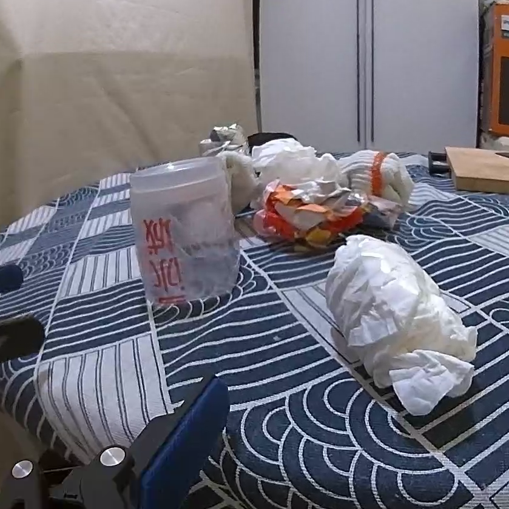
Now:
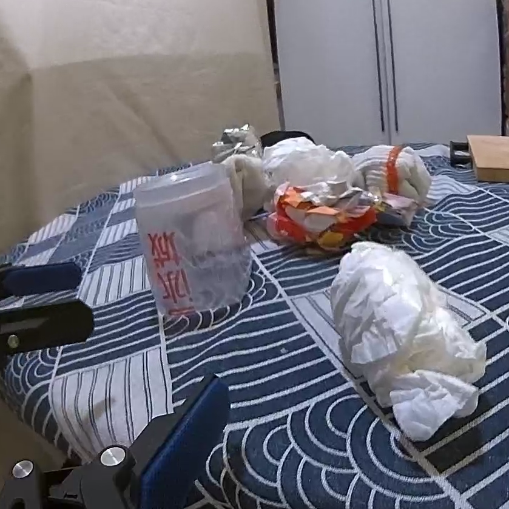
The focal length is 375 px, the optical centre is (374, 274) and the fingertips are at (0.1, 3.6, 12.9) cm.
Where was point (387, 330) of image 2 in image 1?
[387, 312]
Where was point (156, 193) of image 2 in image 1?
[154, 180]
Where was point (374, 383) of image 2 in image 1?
[371, 364]
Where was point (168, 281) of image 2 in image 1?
[160, 270]
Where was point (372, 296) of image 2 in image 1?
[371, 281]
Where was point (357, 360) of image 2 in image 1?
[355, 342]
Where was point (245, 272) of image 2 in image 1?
[235, 265]
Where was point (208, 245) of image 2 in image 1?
[203, 235]
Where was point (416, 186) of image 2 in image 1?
[399, 191]
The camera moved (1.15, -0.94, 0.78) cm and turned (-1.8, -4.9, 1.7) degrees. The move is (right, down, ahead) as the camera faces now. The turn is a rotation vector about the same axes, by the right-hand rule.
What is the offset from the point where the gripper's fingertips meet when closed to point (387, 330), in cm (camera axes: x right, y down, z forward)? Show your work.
Same point in image 1: (387, 312)
Lens distortion: small
Corrected for the turn = (387, 312) rotated by (1.8, 4.9, -1.7) degrees = (420, 299)
Shift in x = 420 − 387 = 33 px
Pixels from centre = 420 − 374 = 46 px
Depth = (focal length × move right − pixels from centre × move ahead) / shift = (375 × 1.15 − 46 × 0.78) / 33 = (431.25 − 35.88) / 33 = 395.37 / 33 = 12.0 cm
Right of the camera = (x − centre x) × depth / focal length = (387 − 374) × 12.0 / 375 = 0.4 cm
Down from the camera = (y − centre y) × depth / focal length = (330 − 274) × 12.0 / 375 = 1.8 cm
Offset = (right, down, depth) − fingertips = (0.4, 1.8, 12.0) − (0.1, 3.6, 12.9) = (0.3, -1.8, -0.9) cm
Between the fingers? no
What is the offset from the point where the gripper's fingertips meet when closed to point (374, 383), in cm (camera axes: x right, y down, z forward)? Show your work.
Same point in image 1: (371, 364)
Lens distortion: small
Corrected for the turn = (371, 364) rotated by (1.8, 4.9, -1.7) degrees = (406, 351)
Shift in x = 406 − 374 = 32 px
Pixels from centre = 406 − 374 = 32 px
Depth = (focal length × move right − pixels from centre × move ahead) / shift = (375 × 1.15 − 32 × 0.78) / 32 = (431.25 − 24.96) / 32 = 406.29 / 32 = 12.7 cm
Right of the camera = (x − centre x) × depth / focal length = (374 − 374) × 12.7 / 375 = 0.0 cm
Down from the camera = (y − centre y) × depth / focal length = (383 − 274) × 12.7 / 375 = 3.7 cm
Offset = (right, down, depth) − fingertips = (0.0, 3.7, 12.7) − (0.1, 3.6, 12.9) = (-0.1, 0.1, -0.2) cm
Between the fingers? yes
